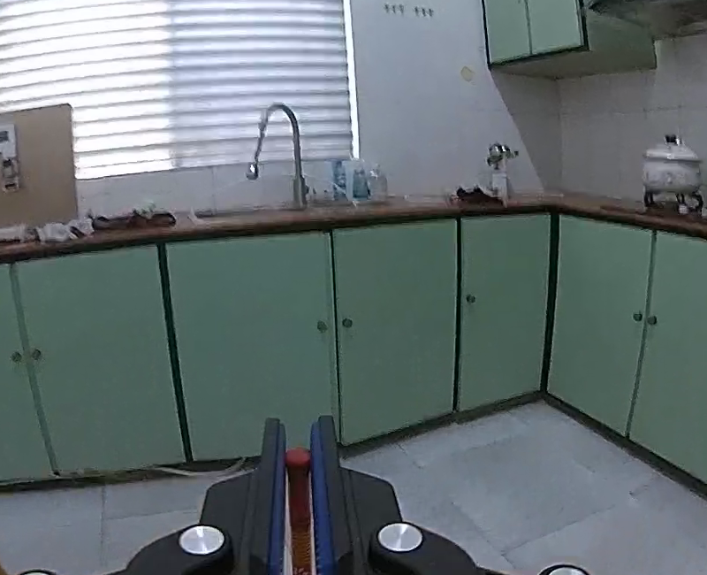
From this vantage point, how far off is the surface at (340, 318), in meters? Roughly is fine.

1.6 m

distance from the surface at (340, 318) to the surface at (498, 484), in meters? Roughly is fine.

0.7 m

At what distance from the camera does the surface at (529, 148) appear, in meters? Roughly is fine.

2.5 m

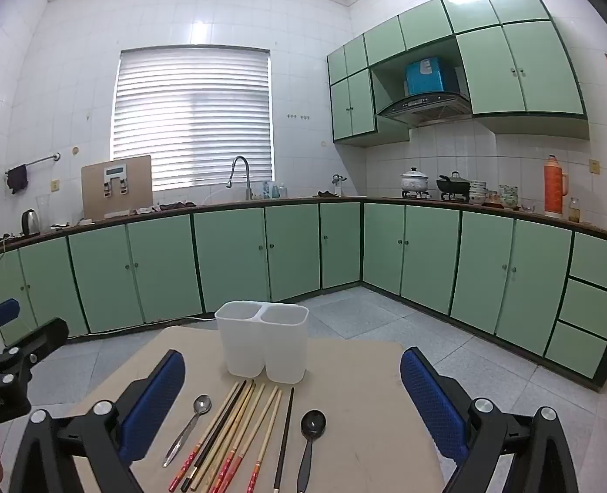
From this vantage point, how far off is the surface at (424, 219), in meters? Roughly is fine.

1.7 m

distance from the surface at (286, 114) to the surface at (424, 219), in meters? Roughly is fine.

1.6 m

At what distance from the camera does the surface at (354, 139) appear, in meters? Roughly is fine.

2.4 m

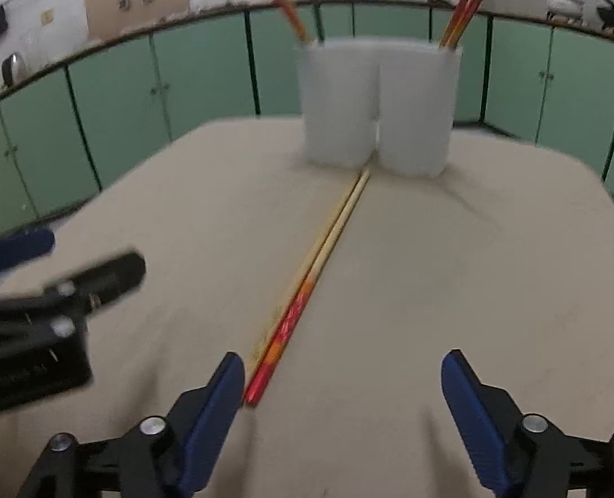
From this vantage point, how far off is the surface at (540, 19), in meters? Roughly is fine.

1.1 m

distance from the surface at (530, 360) to the surface at (159, 68), in meters? Roughly is fine.

1.6 m

At what distance from the camera does the surface at (159, 68) appear, in meters? Roughly is fine.

1.3 m

